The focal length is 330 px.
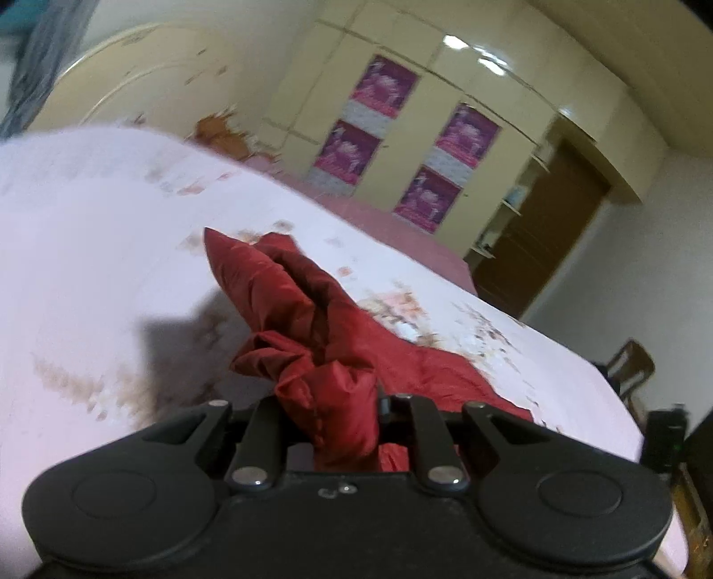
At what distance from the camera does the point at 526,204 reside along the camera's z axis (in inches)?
109.58

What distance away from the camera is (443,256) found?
2025 mm

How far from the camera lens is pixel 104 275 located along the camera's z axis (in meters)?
0.27

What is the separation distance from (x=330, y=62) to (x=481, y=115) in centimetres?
121.4

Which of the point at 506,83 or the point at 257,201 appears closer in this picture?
the point at 257,201

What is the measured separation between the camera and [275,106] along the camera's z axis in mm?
2225

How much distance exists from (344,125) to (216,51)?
125.9 centimetres

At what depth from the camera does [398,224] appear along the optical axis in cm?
208.5

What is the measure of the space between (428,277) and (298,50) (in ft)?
7.53

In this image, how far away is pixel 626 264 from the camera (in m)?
2.21

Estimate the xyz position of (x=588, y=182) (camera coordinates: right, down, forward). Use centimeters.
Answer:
(243.4, -121.7, 257.7)

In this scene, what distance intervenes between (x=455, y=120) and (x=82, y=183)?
247.9cm

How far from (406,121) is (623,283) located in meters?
2.33

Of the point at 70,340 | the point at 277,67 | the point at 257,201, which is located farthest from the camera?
the point at 277,67

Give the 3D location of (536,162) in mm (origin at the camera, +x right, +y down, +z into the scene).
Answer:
(1595, -1196, 2334)

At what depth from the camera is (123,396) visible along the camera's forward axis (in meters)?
0.20

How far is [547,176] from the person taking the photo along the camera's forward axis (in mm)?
2620

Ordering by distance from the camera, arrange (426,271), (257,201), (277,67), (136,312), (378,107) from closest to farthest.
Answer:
(136,312)
(257,201)
(426,271)
(277,67)
(378,107)

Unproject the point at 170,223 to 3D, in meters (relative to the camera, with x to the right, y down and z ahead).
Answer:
(-0.255, -0.111, 0.415)

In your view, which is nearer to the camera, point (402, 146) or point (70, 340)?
point (70, 340)

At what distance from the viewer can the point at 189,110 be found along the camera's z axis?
1.32 meters

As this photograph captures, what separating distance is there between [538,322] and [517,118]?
2.14 meters
